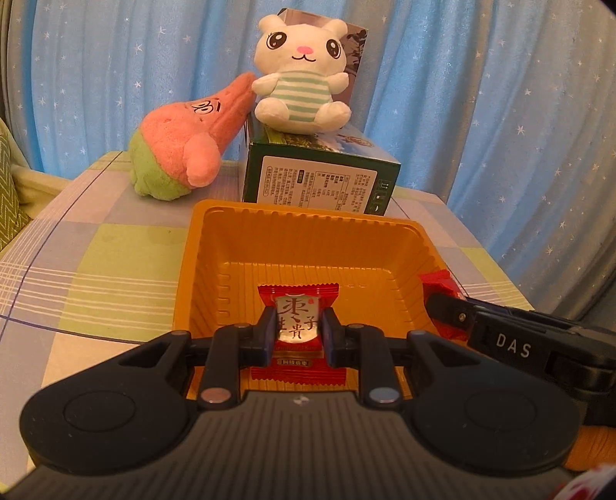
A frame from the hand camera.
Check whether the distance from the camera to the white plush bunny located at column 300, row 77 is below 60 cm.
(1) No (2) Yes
2
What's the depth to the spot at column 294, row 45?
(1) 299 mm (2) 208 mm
1
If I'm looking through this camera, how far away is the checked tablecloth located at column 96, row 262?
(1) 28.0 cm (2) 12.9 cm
1
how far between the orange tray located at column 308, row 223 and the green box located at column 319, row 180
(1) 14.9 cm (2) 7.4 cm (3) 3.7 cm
2
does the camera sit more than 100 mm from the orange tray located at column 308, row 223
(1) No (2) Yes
2
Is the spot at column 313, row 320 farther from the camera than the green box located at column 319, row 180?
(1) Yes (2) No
2
